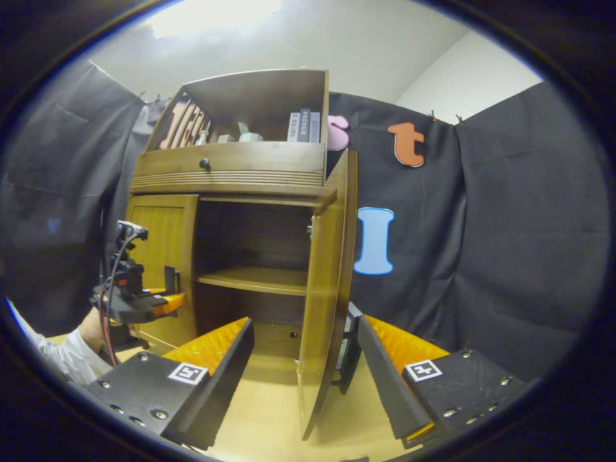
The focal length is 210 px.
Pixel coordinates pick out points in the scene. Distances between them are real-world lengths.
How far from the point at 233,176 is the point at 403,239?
0.696 m

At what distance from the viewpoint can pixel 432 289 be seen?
2.522 ft

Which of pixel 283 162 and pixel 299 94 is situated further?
pixel 299 94

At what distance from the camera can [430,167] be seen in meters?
0.830

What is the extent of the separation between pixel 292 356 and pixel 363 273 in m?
0.449

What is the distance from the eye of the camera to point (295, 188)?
0.443 meters

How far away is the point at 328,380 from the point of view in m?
0.155

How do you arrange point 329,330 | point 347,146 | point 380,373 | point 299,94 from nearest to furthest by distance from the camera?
point 380,373 → point 329,330 → point 299,94 → point 347,146

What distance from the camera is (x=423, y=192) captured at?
0.812 metres

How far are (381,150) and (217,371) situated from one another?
1027 mm

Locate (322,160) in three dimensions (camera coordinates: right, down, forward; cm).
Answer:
(3.4, -18.9, 45.6)

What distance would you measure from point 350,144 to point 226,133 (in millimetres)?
596

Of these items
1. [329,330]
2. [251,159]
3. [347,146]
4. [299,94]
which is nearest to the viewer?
[329,330]

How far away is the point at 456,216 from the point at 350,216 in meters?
0.894

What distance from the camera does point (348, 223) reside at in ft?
0.521

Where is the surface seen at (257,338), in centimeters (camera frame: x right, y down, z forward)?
(-18.4, 44.7, 64.5)

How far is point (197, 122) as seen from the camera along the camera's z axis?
745 millimetres

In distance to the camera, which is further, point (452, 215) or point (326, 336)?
point (452, 215)

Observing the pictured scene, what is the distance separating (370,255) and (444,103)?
1341 millimetres

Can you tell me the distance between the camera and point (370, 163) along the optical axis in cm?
86.2

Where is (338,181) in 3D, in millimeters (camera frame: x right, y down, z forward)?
(30, -54, 194)

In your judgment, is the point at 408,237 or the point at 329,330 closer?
the point at 329,330

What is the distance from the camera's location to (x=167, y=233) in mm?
442
